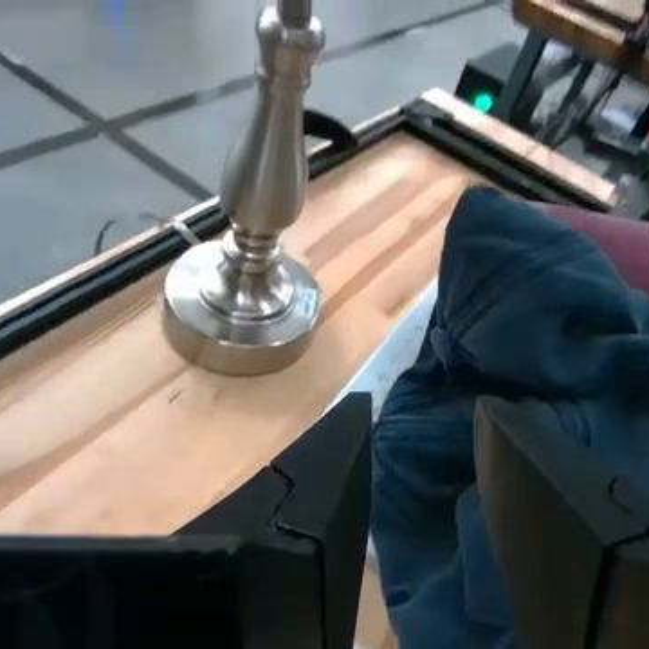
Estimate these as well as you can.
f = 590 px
Tool tip moves 7.3 centimetres along its heading. Still short of the cloth located at 543,332 afterwards? (yes/no)
yes
pointing line of jaws within 3 centimetres of the cloth located at 543,332
(yes/no)
no
